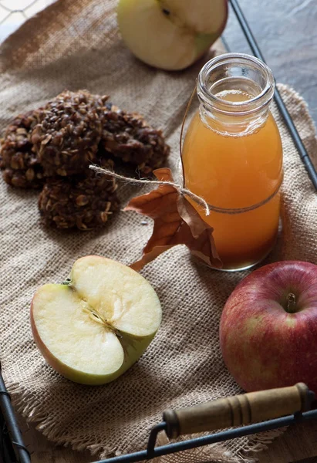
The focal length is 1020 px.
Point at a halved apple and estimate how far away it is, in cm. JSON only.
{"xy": [96, 320], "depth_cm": 59.7}
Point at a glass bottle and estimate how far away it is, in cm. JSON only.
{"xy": [236, 158], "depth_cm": 59.3}
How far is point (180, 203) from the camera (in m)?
0.610
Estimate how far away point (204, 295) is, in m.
0.651
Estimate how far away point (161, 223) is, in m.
0.630
